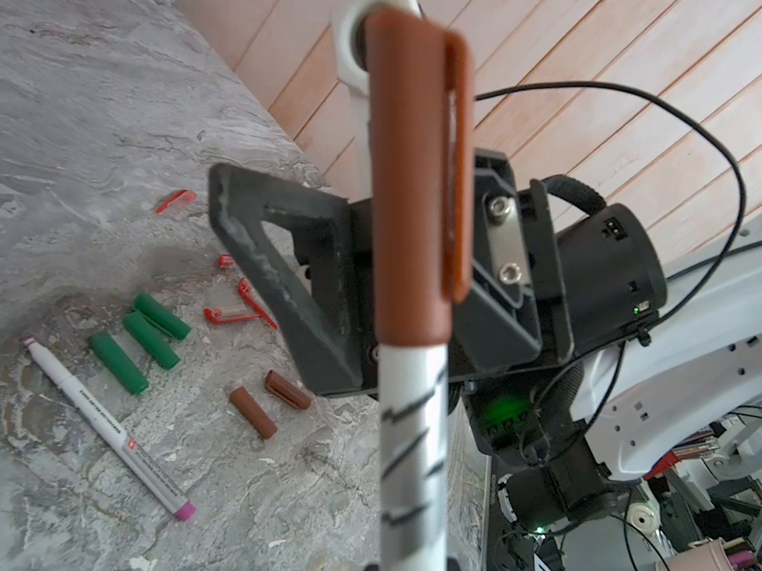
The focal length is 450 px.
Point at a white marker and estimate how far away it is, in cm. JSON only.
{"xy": [165, 489], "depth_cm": 25.8}
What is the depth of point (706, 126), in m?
0.599
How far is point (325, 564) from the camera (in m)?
0.316
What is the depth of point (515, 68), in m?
0.602
